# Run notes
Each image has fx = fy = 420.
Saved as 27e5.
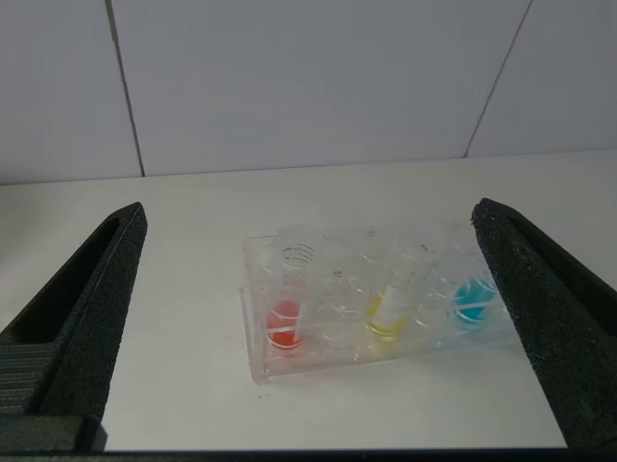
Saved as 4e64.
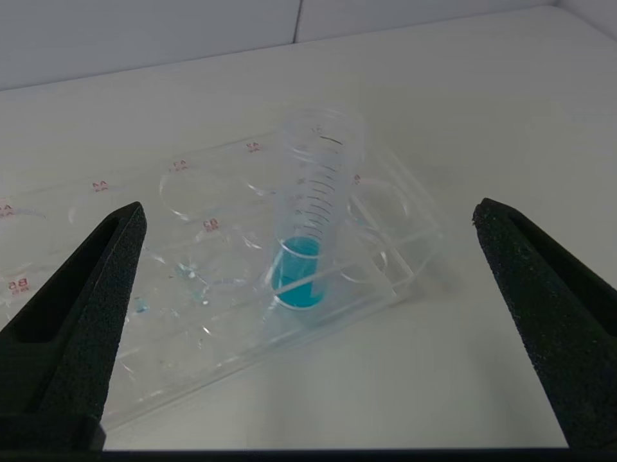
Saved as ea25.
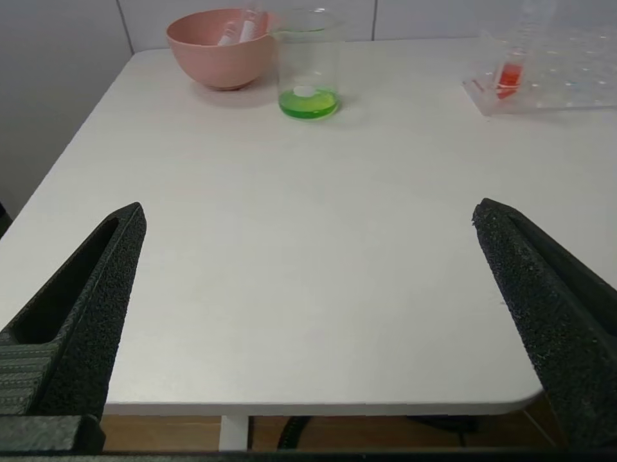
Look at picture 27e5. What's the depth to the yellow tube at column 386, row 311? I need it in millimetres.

334 millimeters

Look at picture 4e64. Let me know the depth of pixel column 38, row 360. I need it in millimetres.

65 millimeters

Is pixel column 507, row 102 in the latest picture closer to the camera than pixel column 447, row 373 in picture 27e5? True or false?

false

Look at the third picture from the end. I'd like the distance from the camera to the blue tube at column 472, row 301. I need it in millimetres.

327 millimeters

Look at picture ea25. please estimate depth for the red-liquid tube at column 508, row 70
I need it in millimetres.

480 millimeters

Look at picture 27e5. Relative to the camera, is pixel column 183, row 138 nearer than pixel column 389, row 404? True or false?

false

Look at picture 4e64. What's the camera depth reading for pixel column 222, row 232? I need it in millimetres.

254 millimeters

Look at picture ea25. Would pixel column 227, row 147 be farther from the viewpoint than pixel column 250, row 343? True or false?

true

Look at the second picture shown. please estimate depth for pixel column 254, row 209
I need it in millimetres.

270 millimeters

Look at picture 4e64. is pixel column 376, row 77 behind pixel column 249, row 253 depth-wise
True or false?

true

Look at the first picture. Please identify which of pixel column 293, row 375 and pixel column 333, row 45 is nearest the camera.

pixel column 293, row 375

